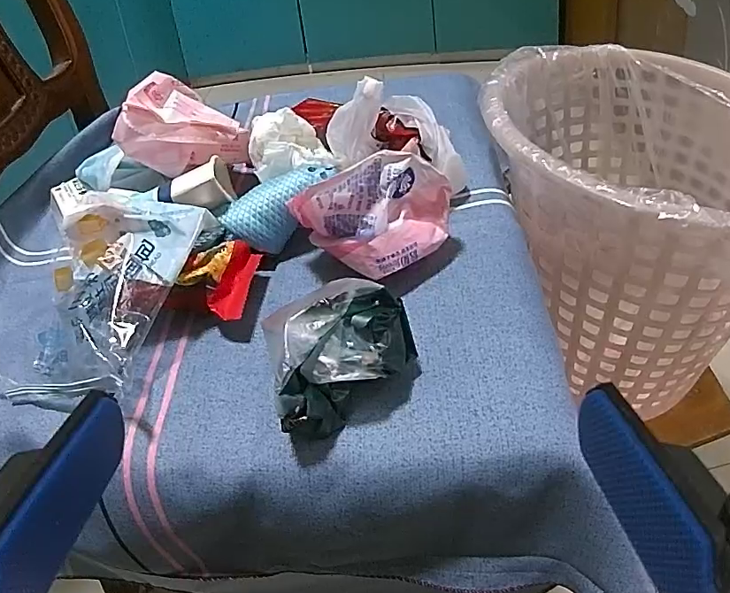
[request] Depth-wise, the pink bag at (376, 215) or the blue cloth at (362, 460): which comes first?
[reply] The blue cloth
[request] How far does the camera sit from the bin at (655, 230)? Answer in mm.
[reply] About 272 millimeters
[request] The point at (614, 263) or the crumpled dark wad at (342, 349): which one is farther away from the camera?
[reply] The point at (614, 263)
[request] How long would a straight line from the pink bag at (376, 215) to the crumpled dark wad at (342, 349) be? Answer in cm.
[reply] About 9.4 centimeters
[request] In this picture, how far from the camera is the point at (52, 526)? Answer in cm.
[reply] About 7.6 centimeters
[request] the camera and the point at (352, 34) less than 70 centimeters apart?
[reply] No
